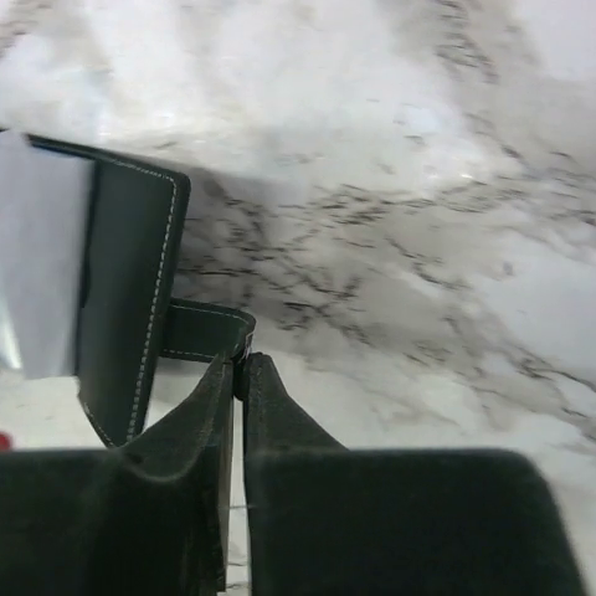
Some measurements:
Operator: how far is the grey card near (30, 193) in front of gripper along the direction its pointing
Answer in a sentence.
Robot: The fingertips would draw level with the grey card near (30, 193) after a forward move of 3.1 inches.
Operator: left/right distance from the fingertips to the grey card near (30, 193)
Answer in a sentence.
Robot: The side-to-side move that centers the gripper on the grey card near (30, 193) is 3.5 inches left.
